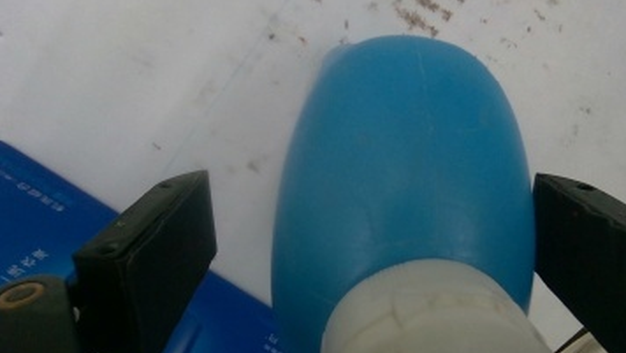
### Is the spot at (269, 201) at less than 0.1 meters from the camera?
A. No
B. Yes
A

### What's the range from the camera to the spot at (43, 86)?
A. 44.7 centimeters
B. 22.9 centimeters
B

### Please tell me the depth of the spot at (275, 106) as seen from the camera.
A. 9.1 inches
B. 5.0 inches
A

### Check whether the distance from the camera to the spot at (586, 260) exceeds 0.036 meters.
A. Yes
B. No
A

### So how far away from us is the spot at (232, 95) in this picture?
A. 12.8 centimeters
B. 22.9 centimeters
B

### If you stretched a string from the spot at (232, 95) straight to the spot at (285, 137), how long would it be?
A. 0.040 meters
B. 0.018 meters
A

